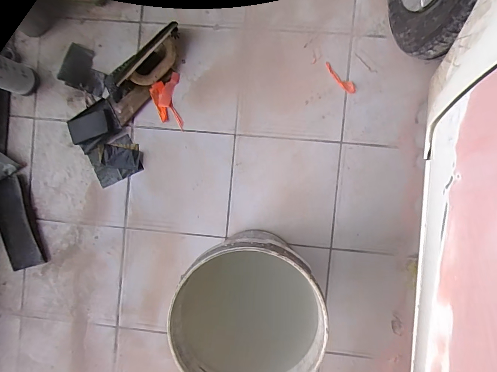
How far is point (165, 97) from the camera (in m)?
0.893
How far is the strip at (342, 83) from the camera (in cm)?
89.0
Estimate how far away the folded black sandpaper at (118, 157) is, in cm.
91.9
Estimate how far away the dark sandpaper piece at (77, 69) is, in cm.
90.2
